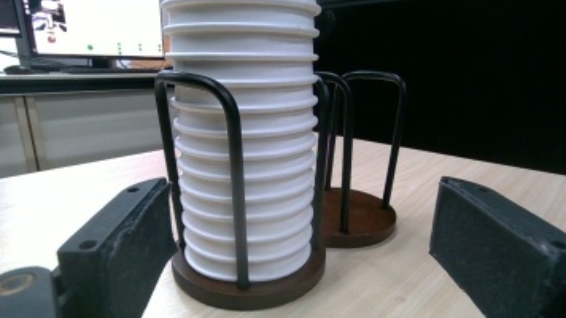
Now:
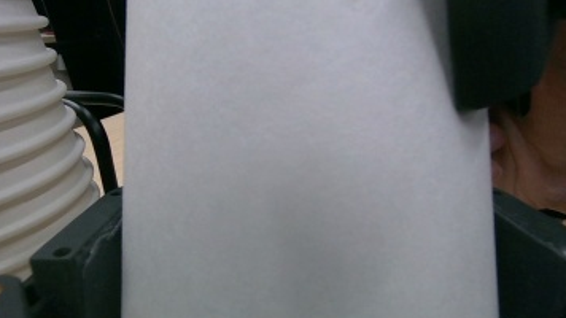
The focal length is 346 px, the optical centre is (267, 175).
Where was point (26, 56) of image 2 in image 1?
[311, 27]
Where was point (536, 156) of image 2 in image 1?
out of view
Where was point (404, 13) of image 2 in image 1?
out of view
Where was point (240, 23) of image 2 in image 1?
out of view
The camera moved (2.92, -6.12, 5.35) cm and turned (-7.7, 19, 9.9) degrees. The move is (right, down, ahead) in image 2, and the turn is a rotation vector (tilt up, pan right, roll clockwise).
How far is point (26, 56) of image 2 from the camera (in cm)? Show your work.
In image 1: (311, 27)
Lens distortion: small
Without the rotation = (311, 27) rotated by (7.7, -19, -9.9) degrees = (161, -32)
Shift in x = 161 − 26 = 135 px
Pixels from centre = 161 − 267 = -106 px
Depth = (focal length × move right − pixels from centre × move ahead) / shift = (346 × 2.92 − (-106) × 5.35) / 135 = (1010.32 − (-567.1)) / 135 = 1577.42 / 135 = 11.7 cm
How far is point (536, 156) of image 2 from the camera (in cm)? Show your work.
In image 1: out of view, so can't triangulate
Depth ≈ 14.7 cm
